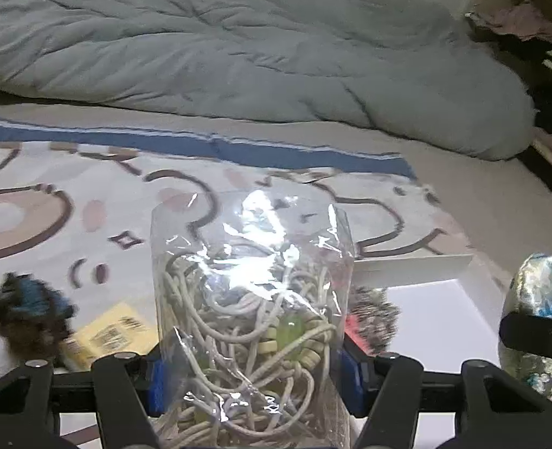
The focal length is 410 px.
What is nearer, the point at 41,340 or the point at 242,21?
the point at 41,340

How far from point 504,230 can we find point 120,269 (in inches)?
30.06

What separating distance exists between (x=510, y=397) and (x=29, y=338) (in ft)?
0.952

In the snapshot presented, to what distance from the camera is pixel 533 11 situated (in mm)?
1139

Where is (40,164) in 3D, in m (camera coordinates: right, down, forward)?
(-0.289, -0.078, 0.437)

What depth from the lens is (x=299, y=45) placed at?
0.792 m

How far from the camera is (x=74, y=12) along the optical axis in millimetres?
590

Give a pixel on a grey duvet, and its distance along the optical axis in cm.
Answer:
(178,27), 72.7 cm

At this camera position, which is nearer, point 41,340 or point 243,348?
point 243,348

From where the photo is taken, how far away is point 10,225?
0.365 m

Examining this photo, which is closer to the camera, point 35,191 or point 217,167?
point 35,191

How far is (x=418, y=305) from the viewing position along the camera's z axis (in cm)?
49.4

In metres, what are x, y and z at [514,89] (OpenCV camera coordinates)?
(0.747, -0.427, 1.057)

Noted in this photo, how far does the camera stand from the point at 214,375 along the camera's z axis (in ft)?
0.385

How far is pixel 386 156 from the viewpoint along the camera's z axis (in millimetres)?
806

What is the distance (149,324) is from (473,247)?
0.536 meters

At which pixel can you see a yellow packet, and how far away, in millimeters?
(113, 331), 303 millimeters

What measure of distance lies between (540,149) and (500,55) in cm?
39.2

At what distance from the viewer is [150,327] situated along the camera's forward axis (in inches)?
12.63
